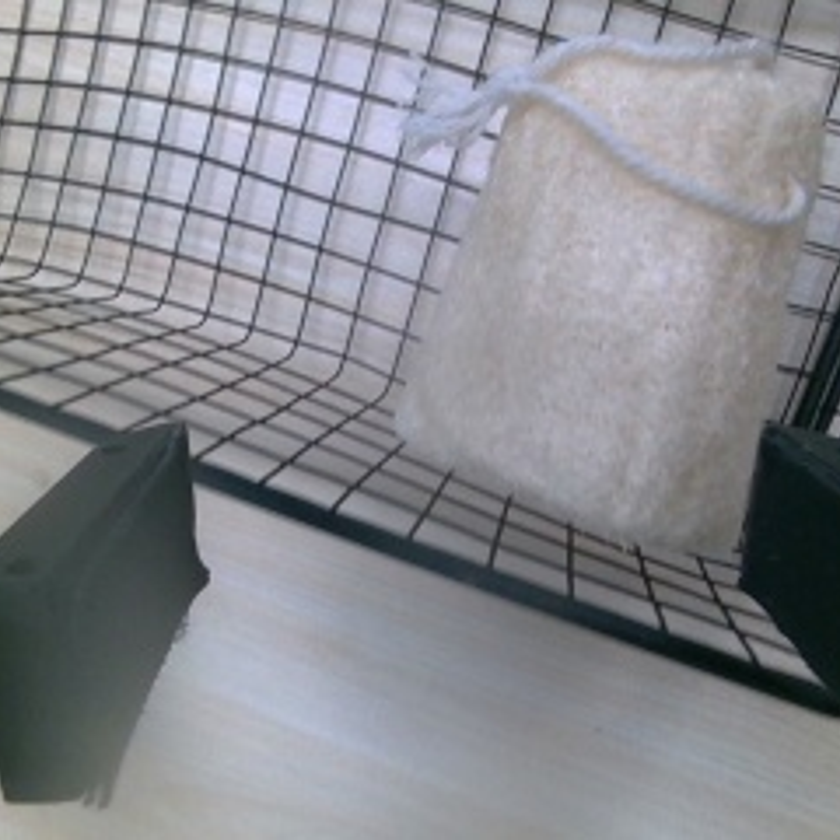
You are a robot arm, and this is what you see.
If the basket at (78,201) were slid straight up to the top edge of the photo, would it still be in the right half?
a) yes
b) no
b
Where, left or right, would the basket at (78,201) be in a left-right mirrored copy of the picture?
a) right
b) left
a
